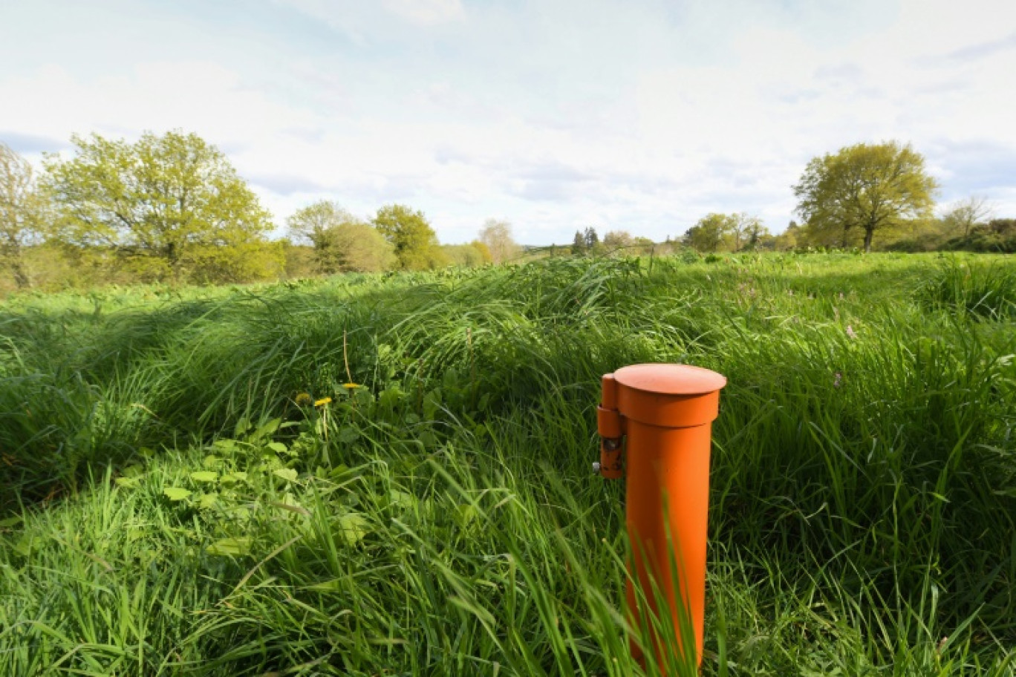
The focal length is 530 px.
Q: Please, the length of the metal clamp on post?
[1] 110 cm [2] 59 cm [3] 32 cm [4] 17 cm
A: [4]
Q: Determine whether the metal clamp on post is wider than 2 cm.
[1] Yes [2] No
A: [1]
